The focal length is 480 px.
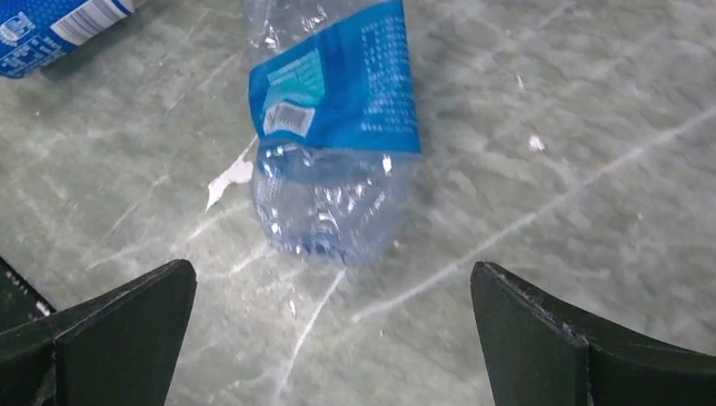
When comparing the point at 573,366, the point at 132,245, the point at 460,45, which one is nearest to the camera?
the point at 573,366

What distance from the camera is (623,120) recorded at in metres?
0.22

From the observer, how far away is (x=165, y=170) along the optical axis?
0.26 metres

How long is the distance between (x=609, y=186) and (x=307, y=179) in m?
0.14

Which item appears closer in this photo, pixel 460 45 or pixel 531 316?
pixel 531 316

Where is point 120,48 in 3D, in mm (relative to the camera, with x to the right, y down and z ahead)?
(-136, -88, 273)

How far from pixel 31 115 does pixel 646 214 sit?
334 mm

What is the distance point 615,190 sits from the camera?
0.22 metres

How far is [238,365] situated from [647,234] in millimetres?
204

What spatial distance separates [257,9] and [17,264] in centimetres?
20.3

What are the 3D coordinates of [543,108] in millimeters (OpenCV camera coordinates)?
(86, -44, 225)

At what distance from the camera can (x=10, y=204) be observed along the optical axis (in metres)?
0.28

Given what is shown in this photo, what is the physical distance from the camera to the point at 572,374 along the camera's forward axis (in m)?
0.08

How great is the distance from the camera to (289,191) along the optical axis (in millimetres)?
203

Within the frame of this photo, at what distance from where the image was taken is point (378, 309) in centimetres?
23.3

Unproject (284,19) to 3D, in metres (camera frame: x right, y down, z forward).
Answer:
(-0.036, -0.089, 0.234)

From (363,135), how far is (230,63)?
0.11 meters

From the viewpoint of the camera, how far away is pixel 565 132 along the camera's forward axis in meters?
0.22

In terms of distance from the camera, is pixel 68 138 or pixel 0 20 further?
pixel 68 138

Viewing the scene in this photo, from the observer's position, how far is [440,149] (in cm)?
23.3

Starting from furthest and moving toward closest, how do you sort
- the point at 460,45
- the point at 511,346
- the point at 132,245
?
the point at 132,245 → the point at 460,45 → the point at 511,346

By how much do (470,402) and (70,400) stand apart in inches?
7.14

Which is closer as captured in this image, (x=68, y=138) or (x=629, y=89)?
(x=629, y=89)
